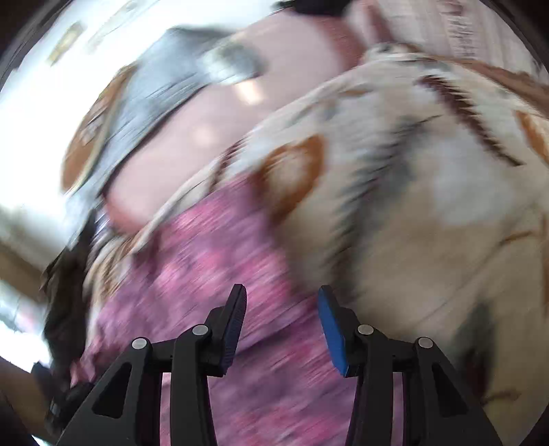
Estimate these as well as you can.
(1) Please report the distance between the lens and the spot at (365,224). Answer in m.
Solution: 0.157 meters or so.
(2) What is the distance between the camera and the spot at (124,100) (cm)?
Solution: 23.5 centimeters.
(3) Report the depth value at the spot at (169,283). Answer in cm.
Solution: It's about 24.1 centimeters away.
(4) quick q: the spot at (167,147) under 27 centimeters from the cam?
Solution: no
